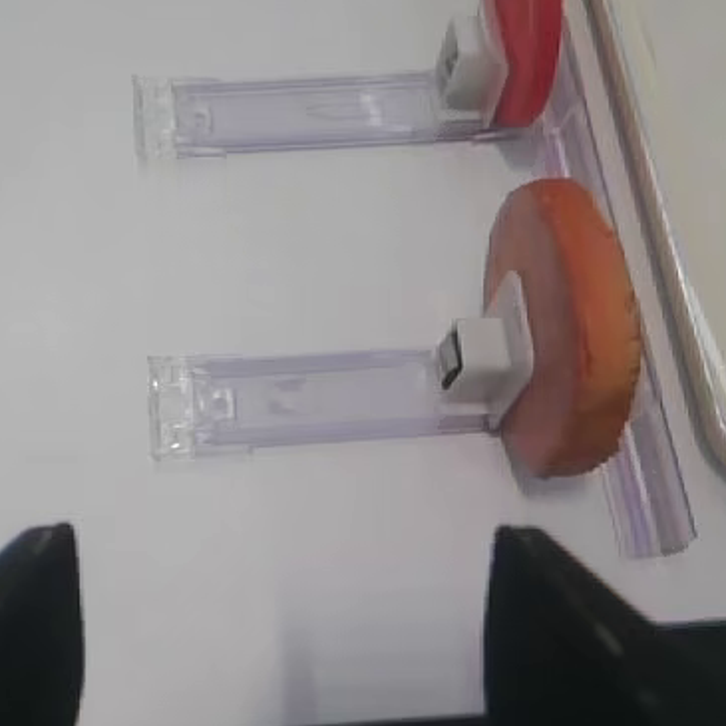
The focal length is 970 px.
Question: What's the approach distance from the fingertips to the tomato slice at pixel x=524, y=14? (in meters)
Answer: 0.269

Question: left/right distance from the fingertips to the tomato slice at pixel x=524, y=14
(in meters)
Answer: right by 0.091

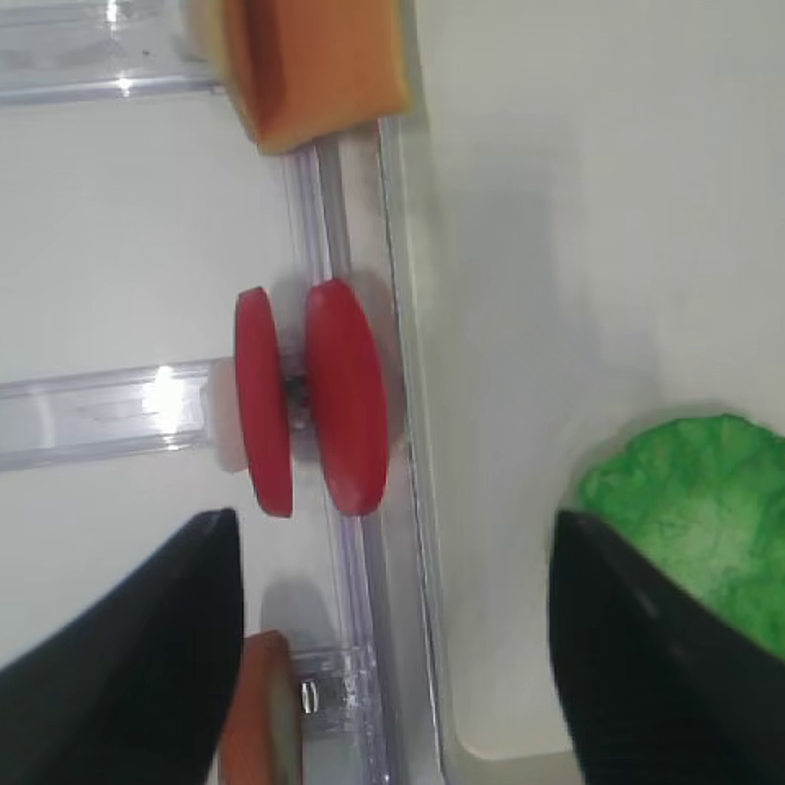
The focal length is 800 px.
Question: What's the approach distance from the fingertips to the tomato slices at pixel x=318, y=401? (in meters)
Answer: 0.160

Question: left/right distance from the fingertips to the tomato slices at pixel x=318, y=401
(in meters)
Answer: left by 0.026

